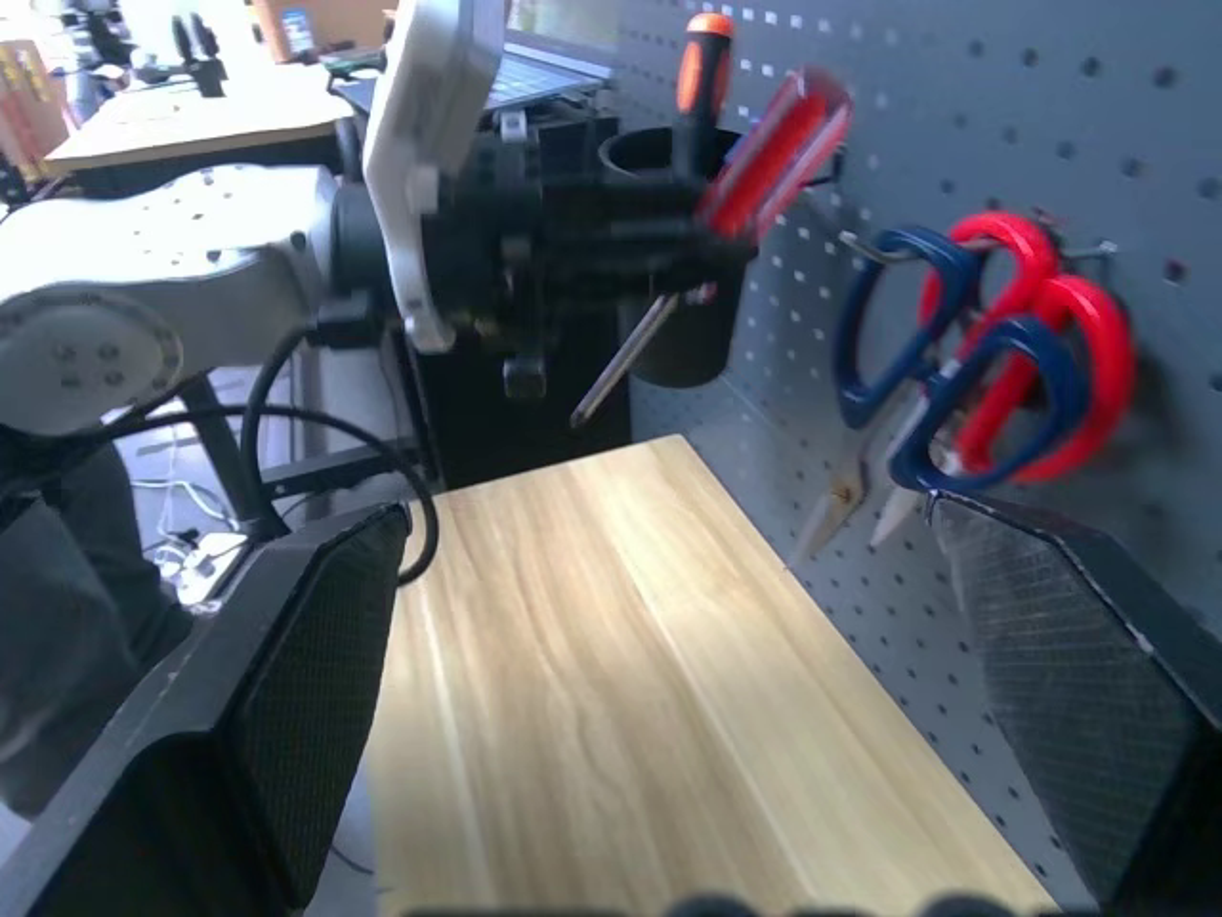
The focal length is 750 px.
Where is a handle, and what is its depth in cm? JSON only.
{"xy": [711, 33], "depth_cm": 32.4}
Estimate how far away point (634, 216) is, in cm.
24.8
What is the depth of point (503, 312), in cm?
25.5
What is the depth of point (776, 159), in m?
0.233
